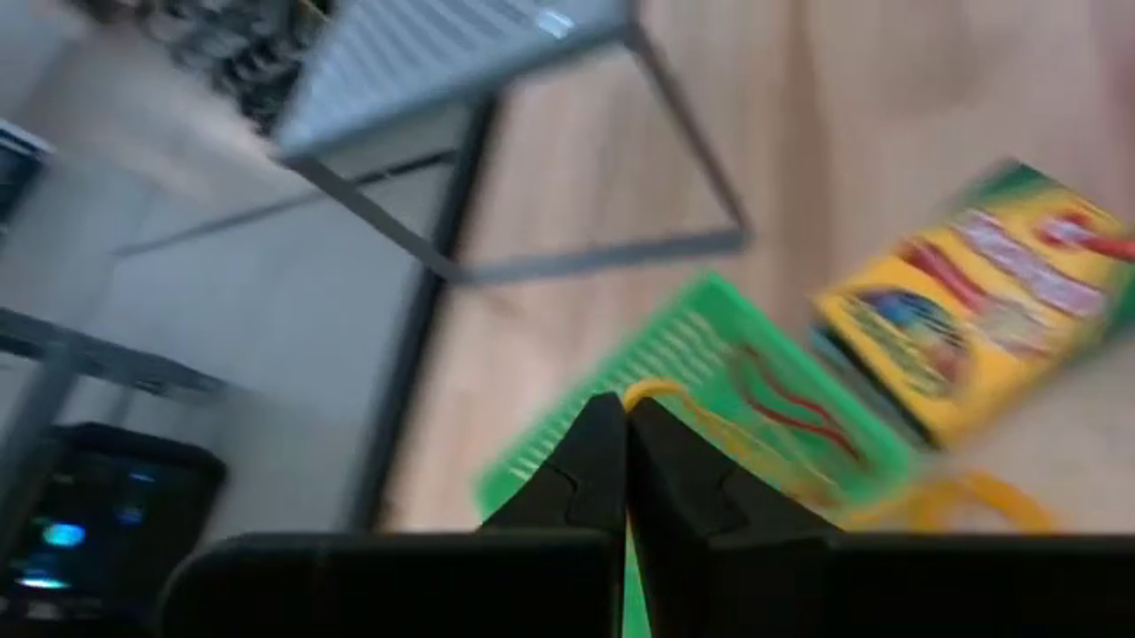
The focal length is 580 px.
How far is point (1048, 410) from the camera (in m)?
0.212
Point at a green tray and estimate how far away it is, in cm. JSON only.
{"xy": [680, 348], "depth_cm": 26.9}
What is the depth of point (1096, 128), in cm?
24.3
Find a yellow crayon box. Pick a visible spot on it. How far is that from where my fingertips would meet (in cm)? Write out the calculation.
Where the fingertips would meet: pixel (625, 425), depth: about 11.0 cm
Yellow crayon box: pixel (995, 295), depth: about 21.2 cm
Ahead = object depth - fingertip depth = 21.2 - 11.0 = 10.2 cm
Right of the fingertips: about 14.8 cm
Down from the fingertips: about -3.0 cm
Total distance = sqrt(ahead^2 + right^2 + down^2) = sqrt(10.2^2 + 14.8^2 + (-3.0)^2) = 18.2 cm
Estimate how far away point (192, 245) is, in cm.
320.8
